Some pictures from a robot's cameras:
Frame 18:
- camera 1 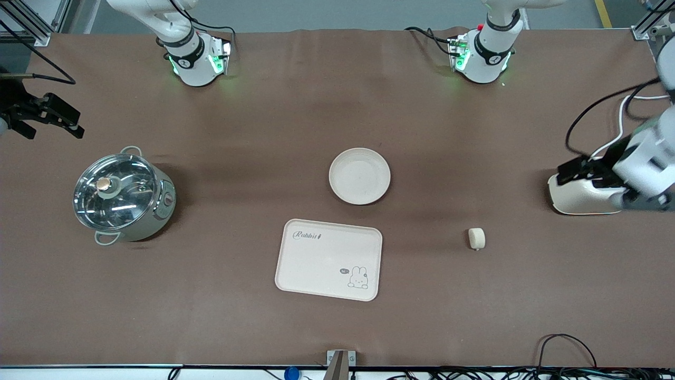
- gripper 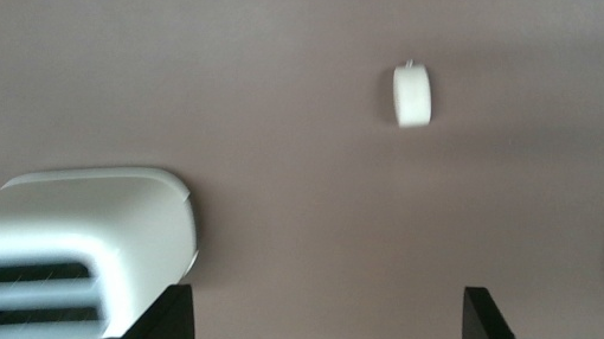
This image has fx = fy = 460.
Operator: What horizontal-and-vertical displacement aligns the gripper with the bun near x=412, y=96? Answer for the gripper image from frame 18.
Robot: 68 mm to the right, 80 mm up
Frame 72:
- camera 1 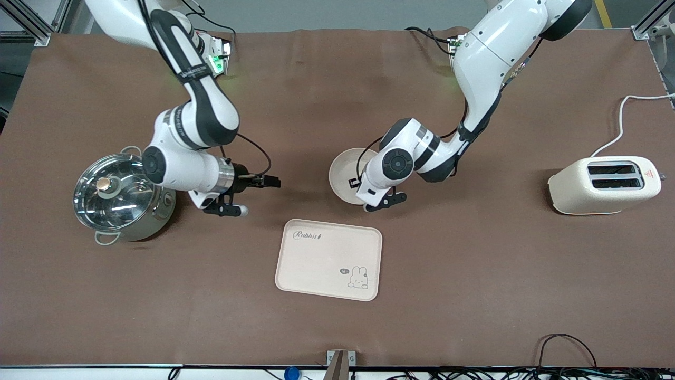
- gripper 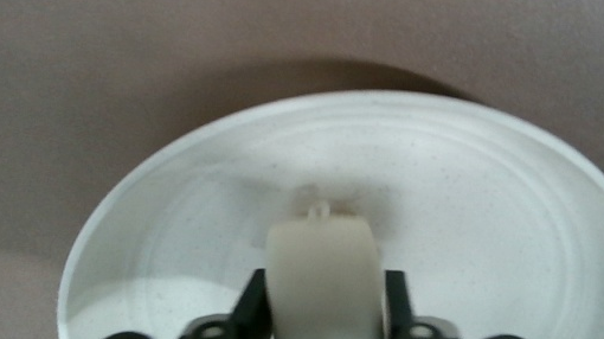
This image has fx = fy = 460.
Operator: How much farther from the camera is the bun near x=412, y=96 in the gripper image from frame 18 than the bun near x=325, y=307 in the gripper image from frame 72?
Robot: 349 mm
